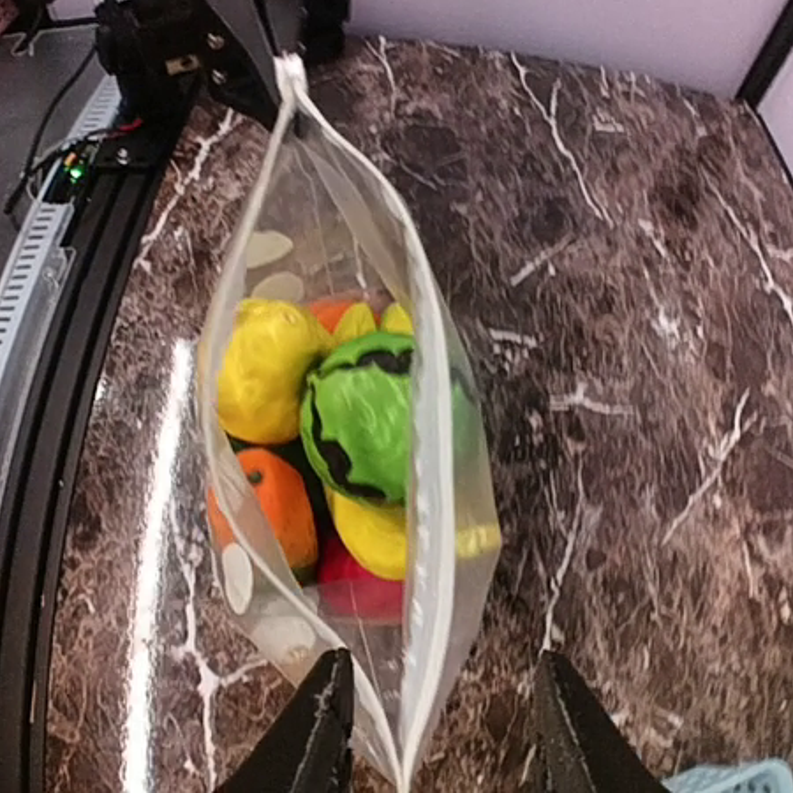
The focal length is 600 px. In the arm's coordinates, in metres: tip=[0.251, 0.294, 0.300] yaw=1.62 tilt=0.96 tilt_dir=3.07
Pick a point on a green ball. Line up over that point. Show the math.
Green ball: pixel (358, 395)
Where the gripper would land: (401, 676)
Gap right in the picture ≈ -0.016 m
Gap up in the picture ≈ 0.112 m
Picture right, in the arm's axes = (cos(yaw), sin(yaw)) = (cos(1.62), sin(1.62)) = (-0.049, 0.999)
Picture up, in the arm's axes = (-sin(yaw), cos(yaw)) = (-0.999, -0.049)
Move = gap right × picture right + gap up × picture up = -0.016 × (-0.049, 0.999) + 0.112 × (-0.999, -0.049) = (-0.111, -0.021) m
New position = tip + move = (0.251, 0.294) + (-0.111, -0.021) = (0.140, 0.273) m
Length of the move = √((-0.111)² + (-0.021)²) = 0.113 m
Lined up to begin with (within 0.02 m)? 0.113 ≥ 0.02, so no
